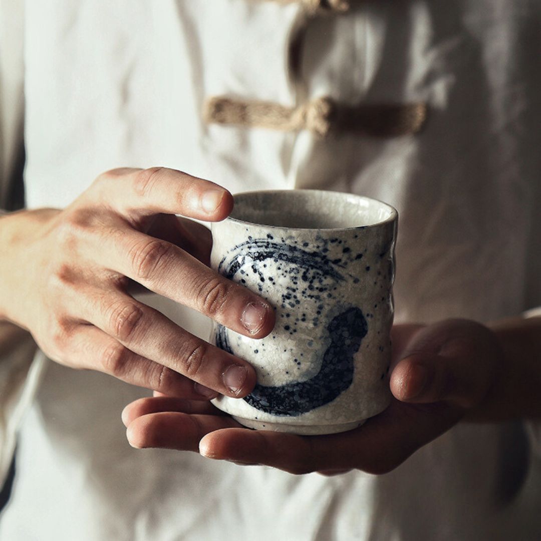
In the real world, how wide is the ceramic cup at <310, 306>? 71mm
